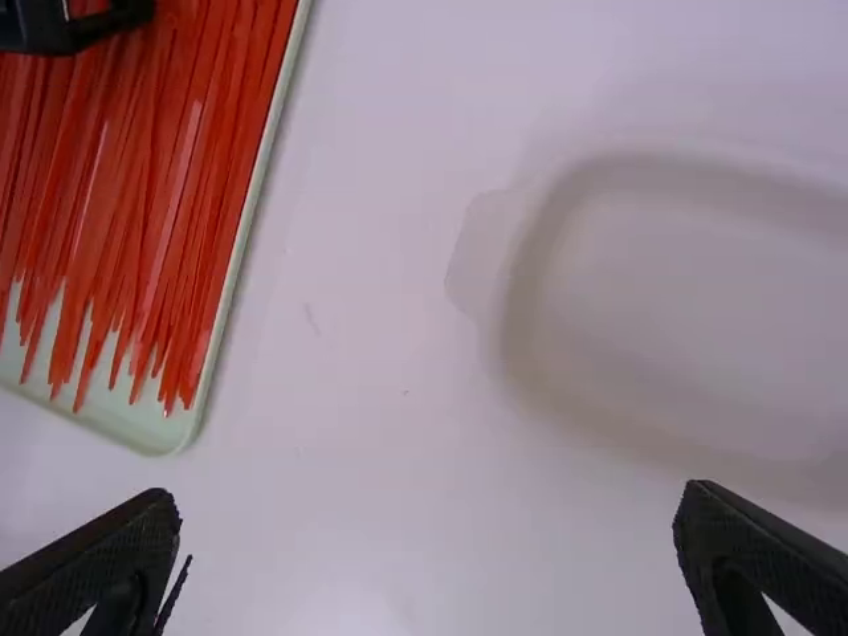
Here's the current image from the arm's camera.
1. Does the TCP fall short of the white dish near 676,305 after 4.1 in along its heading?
Yep.
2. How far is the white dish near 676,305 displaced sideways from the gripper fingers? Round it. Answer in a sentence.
Centering the tool tip on the white dish near 676,305 calls for a sideways translation of 5 in right.
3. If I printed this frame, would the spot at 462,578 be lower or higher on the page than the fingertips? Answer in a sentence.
The spot at 462,578 is lower in the frame.
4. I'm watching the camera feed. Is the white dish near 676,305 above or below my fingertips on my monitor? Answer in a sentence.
The white dish near 676,305 appears above the fingertips in the photo.
